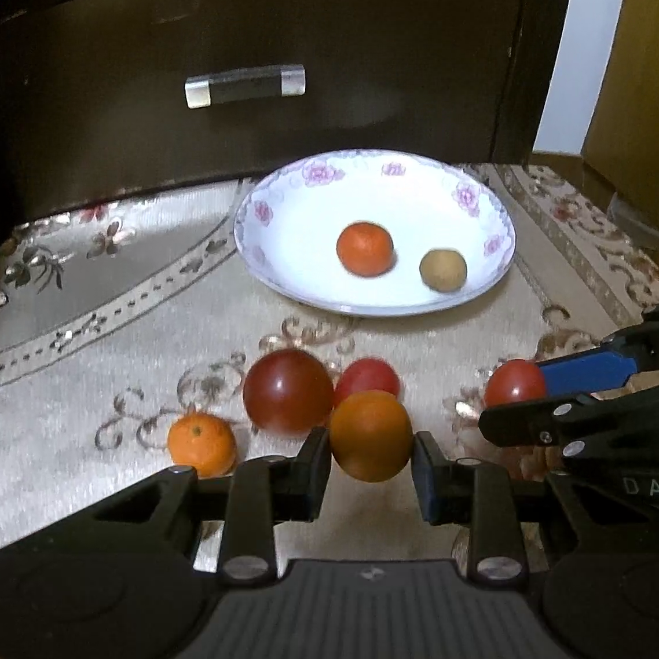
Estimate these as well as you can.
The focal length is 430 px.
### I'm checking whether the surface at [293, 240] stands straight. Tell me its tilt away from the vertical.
78 degrees.

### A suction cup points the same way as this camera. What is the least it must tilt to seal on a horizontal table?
41 degrees.

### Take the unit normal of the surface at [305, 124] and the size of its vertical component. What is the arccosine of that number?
89 degrees.

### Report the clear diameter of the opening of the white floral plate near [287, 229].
17.4 cm.

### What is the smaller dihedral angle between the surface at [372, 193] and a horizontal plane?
19 degrees.

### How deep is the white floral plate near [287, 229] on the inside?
2.8 cm.

